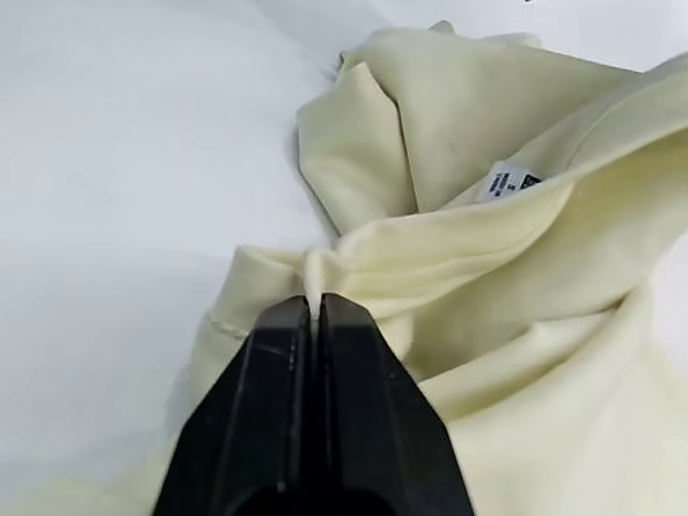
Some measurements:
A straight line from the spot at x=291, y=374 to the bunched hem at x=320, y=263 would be 0.04 m long.
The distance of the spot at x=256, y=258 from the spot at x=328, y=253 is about 0.02 m.
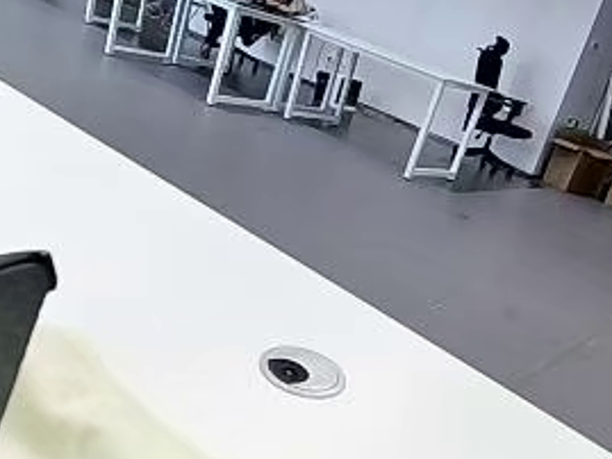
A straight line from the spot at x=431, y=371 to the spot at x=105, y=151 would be 0.43 m long.
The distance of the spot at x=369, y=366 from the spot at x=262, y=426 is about 0.11 m.
